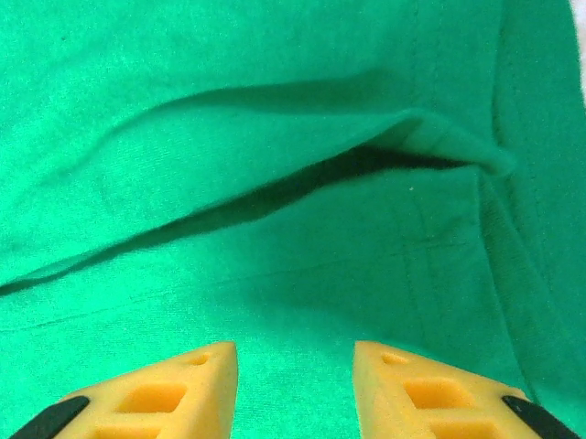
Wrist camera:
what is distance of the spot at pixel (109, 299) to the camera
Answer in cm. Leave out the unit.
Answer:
12.6
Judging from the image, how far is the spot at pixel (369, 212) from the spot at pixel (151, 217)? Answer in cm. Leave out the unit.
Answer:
6.8
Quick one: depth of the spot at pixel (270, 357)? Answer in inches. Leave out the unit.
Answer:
4.5
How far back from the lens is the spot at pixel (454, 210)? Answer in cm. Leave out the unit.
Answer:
9.5
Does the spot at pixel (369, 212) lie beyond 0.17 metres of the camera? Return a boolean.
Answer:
False
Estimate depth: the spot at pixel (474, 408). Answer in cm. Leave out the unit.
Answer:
6.0
